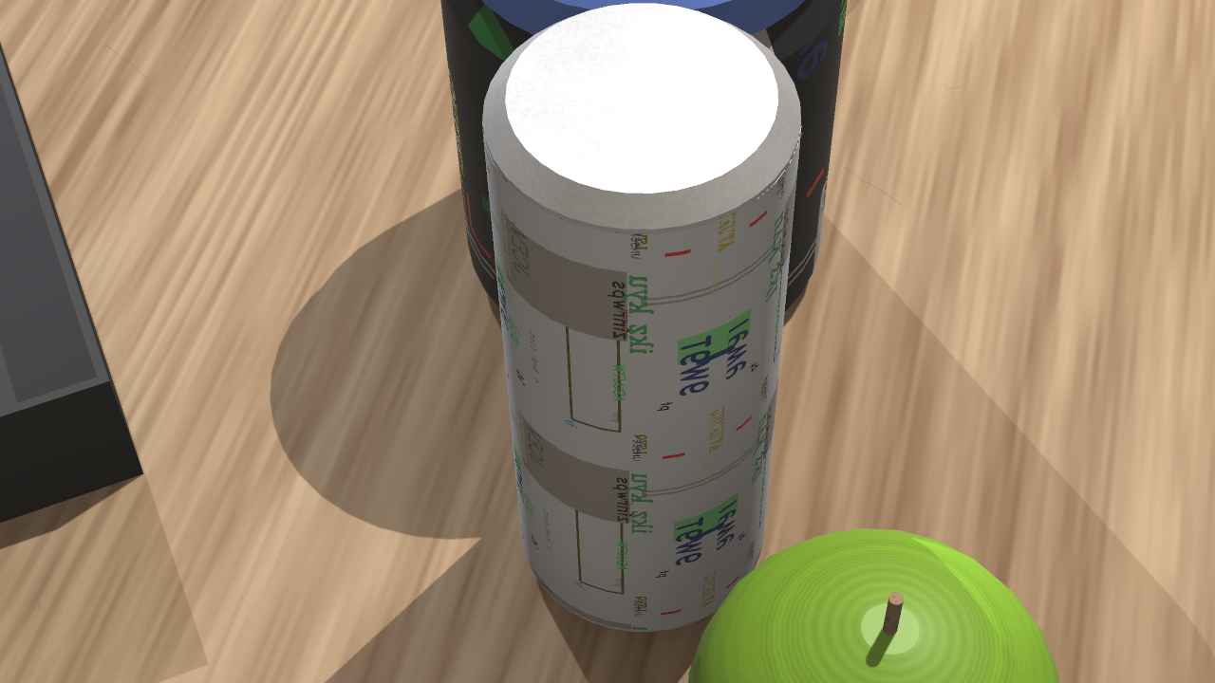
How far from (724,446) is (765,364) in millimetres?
18

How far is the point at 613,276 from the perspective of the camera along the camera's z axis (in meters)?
0.30

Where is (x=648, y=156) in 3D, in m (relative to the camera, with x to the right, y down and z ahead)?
(0.007, -0.030, 0.297)

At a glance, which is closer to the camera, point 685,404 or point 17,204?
point 685,404

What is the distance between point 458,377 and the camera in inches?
17.31

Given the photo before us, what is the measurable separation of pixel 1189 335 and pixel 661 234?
19.9 centimetres

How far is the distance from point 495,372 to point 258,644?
8.7cm

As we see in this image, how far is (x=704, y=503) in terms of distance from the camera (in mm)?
358

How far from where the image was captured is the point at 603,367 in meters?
0.32

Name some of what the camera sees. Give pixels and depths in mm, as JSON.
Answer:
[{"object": "can", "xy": [642, 302], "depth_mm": 307}]

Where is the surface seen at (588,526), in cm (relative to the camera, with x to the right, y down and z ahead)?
(-0.4, 3.6, 36.4)

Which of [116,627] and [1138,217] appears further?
[1138,217]

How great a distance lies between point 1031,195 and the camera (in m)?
0.47

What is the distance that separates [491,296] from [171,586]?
0.10 metres

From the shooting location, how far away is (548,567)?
388 mm

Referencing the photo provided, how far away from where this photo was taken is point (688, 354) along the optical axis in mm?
320

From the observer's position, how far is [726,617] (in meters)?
0.34

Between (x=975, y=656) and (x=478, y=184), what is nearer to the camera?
(x=975, y=656)
